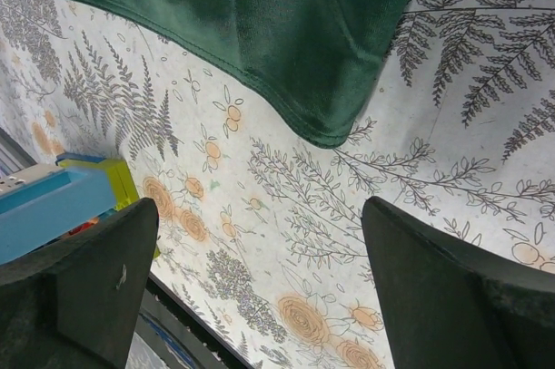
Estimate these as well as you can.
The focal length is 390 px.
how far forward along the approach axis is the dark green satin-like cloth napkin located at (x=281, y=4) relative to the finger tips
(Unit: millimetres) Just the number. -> 79
